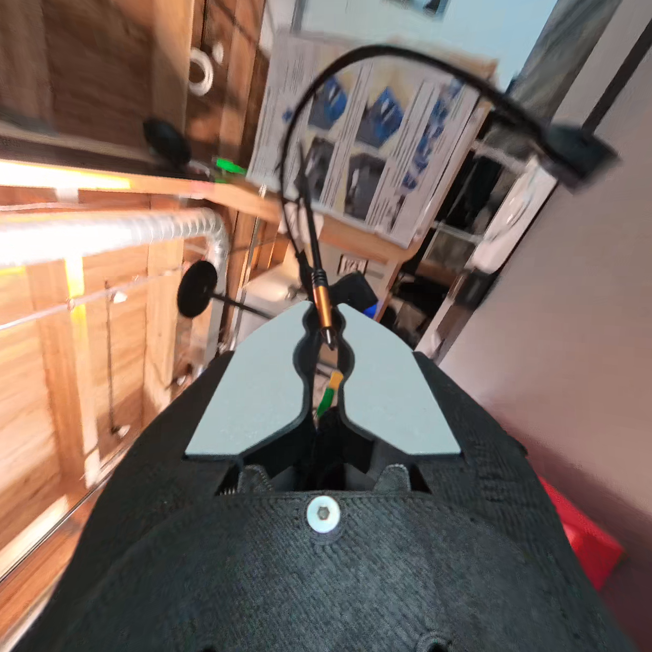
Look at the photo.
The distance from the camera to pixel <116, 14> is 2.14 metres.
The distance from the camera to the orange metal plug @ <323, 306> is 0.13 metres.
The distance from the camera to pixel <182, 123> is 2.74 metres.
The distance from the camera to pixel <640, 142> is 0.31 metres.
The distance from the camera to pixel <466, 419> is 0.07 metres.
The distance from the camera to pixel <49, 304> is 2.28 metres.
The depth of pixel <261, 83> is 4.25 metres.
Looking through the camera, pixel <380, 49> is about 0.20 metres away.
